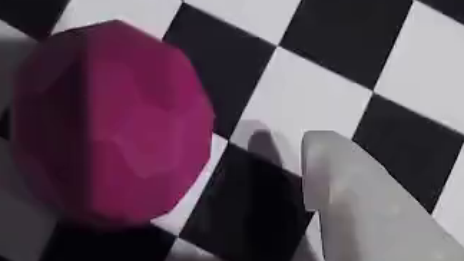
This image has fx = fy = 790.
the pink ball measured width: 1.3 in
